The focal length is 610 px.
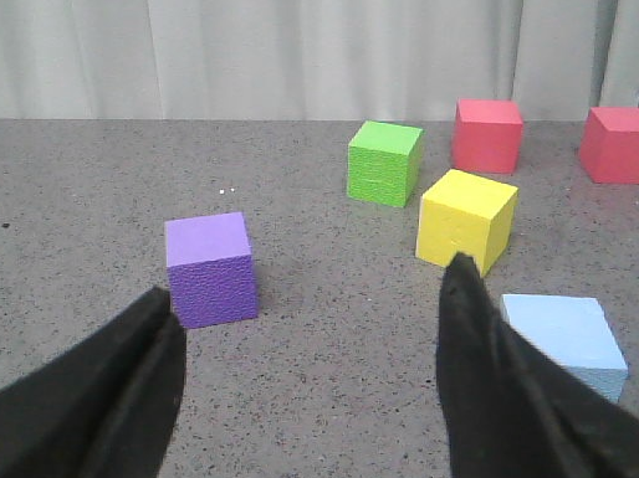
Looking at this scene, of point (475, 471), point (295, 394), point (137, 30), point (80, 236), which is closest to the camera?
point (475, 471)

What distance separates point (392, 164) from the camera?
22.73 inches

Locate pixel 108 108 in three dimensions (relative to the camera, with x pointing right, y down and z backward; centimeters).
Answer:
(-27.0, -16.7, -77.6)

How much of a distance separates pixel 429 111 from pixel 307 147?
0.17m

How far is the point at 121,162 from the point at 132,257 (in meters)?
0.19

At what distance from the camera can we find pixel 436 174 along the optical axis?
65.8 cm

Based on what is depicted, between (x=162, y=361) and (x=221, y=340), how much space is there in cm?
36.2

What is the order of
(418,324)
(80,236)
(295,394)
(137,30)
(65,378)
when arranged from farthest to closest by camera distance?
1. (137,30)
2. (80,236)
3. (418,324)
4. (295,394)
5. (65,378)

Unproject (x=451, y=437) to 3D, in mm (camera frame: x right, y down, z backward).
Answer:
(24, 36, -113)

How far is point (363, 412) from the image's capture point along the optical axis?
400mm

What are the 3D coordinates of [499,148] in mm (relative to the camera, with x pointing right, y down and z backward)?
(189, -95, -635)

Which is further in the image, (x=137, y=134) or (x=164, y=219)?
(x=137, y=134)

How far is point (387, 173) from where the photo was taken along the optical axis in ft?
1.92

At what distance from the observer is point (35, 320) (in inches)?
18.67

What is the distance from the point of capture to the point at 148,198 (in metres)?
0.62

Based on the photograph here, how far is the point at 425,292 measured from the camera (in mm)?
496

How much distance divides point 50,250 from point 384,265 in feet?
0.97

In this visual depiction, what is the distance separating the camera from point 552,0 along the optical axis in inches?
26.49

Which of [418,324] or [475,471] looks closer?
[475,471]

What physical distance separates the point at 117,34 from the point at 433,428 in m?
0.58

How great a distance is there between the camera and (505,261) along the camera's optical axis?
1.734ft

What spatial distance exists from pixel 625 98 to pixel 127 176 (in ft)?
1.97

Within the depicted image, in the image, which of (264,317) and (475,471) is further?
(264,317)
